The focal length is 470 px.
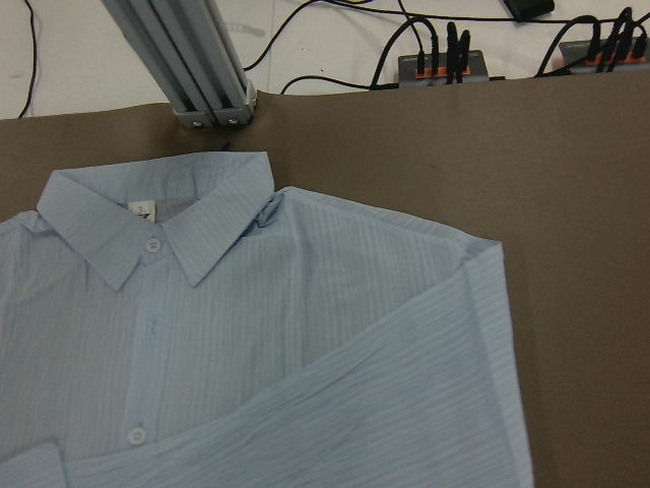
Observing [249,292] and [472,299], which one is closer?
[472,299]

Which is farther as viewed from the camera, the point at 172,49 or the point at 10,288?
the point at 10,288

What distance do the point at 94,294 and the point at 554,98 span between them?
415mm

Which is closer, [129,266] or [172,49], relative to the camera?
[172,49]

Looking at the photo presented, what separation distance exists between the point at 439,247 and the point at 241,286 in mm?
158

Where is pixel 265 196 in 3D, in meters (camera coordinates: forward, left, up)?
(0.385, 0.050, 0.038)

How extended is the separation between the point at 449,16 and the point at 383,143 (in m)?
0.270

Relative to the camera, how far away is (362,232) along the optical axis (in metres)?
0.374

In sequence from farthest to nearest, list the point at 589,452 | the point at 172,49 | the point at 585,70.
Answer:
the point at 585,70 > the point at 172,49 > the point at 589,452

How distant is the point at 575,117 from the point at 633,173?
0.208ft

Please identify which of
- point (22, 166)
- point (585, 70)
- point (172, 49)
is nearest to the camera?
point (172, 49)

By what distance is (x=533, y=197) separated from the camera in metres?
0.366

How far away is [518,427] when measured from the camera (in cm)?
30.0

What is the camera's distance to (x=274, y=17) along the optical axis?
60.7 centimetres

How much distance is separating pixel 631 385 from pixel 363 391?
0.586 feet

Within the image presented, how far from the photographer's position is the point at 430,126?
1.311 ft

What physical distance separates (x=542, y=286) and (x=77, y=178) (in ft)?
1.320

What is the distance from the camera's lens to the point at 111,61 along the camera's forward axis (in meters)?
0.620

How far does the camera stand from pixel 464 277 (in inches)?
13.47

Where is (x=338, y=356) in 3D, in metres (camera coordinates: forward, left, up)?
(0.344, -0.009, -0.083)

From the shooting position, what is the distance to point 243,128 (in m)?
0.418

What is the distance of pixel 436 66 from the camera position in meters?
0.497

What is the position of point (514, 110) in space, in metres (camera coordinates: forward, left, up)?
(0.394, -0.158, 0.111)
